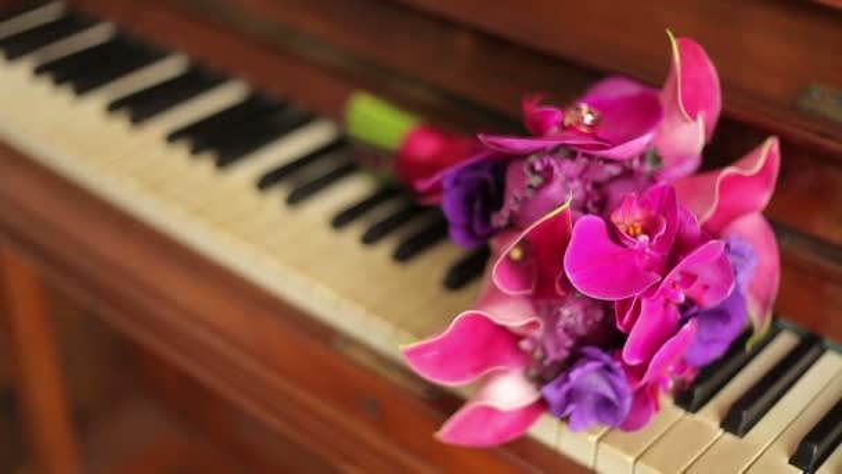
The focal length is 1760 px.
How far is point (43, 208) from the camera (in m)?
1.192
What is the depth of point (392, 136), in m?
1.111
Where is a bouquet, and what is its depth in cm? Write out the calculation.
Position in the image: (594, 251)
Edges: (441, 438), (719, 89)
Size in pixels = √((719 - 441)² + (438 - 89)²) = 446 px
Physical size ≈ 23.0 cm
Depth = focal length · physical size / size in pixels = 1760 · 23.0 / 446 = 90.8 cm
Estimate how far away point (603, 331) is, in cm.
90.6
